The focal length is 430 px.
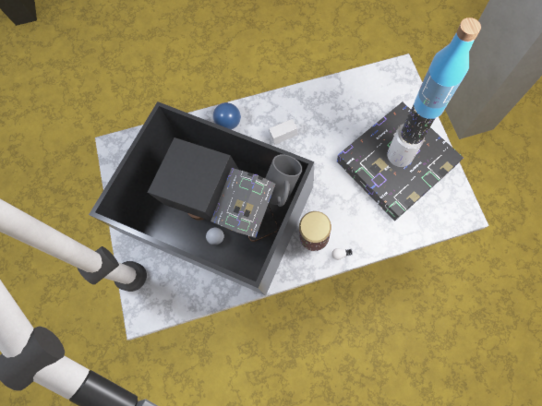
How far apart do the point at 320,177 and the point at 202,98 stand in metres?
1.350

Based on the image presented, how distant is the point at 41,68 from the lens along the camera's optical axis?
2407 mm

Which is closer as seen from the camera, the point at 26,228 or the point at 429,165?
the point at 26,228

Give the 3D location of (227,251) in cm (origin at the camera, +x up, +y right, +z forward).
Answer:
(-11.9, -10.6, 107.7)

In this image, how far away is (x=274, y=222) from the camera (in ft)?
3.544

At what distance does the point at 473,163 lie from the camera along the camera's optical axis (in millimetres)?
2050

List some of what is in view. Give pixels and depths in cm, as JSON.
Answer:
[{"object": "mug", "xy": [283, 180], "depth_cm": 92.0}, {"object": "ball", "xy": [227, 115], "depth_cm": 111.4}, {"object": "box", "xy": [390, 177], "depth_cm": 105.0}]

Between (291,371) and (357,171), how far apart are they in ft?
3.690

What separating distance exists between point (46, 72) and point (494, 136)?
2394mm

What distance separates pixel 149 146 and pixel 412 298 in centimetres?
136.8

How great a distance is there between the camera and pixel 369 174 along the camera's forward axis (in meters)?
1.057

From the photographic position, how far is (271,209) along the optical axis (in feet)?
3.607

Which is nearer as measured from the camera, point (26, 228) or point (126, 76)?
point (26, 228)

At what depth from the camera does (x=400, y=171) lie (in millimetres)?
1053

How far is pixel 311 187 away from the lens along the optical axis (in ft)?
3.555

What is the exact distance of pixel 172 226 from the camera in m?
1.108

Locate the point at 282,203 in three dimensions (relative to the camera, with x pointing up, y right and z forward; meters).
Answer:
(-0.001, 0.024, 0.920)

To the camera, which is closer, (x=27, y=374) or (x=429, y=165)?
(x=27, y=374)
